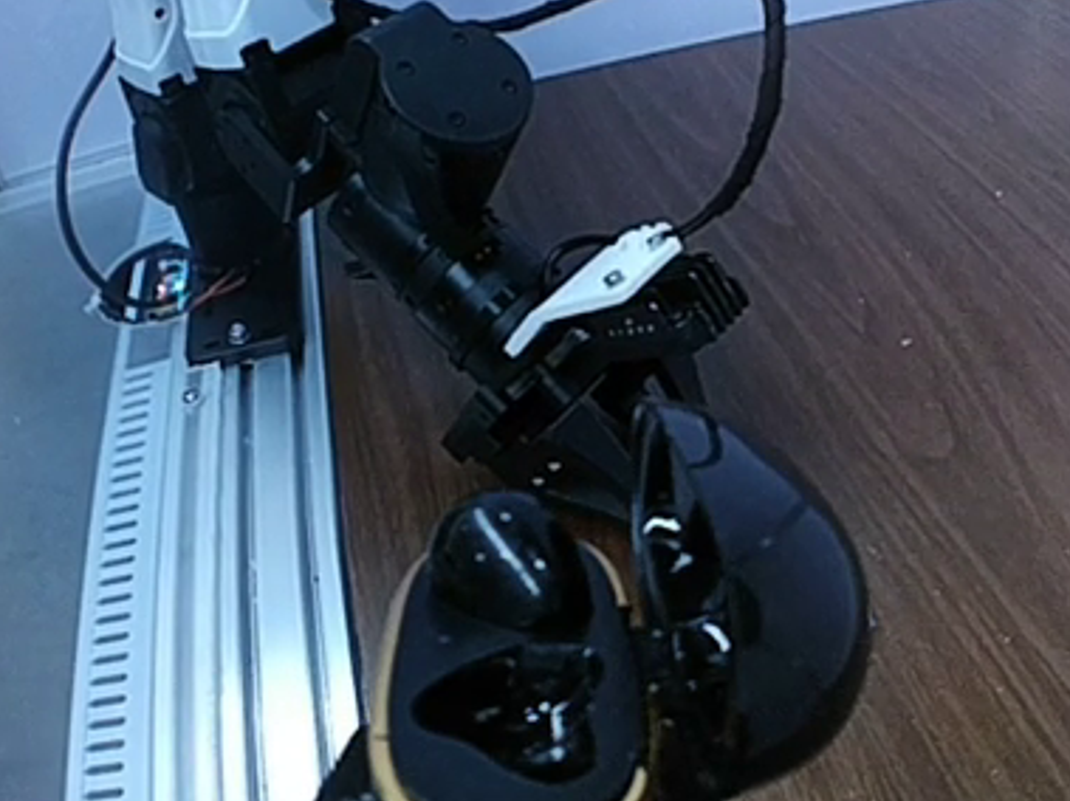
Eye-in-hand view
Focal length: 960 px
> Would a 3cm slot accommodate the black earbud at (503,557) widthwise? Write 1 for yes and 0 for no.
1
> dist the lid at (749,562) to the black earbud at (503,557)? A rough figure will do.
about 2cm
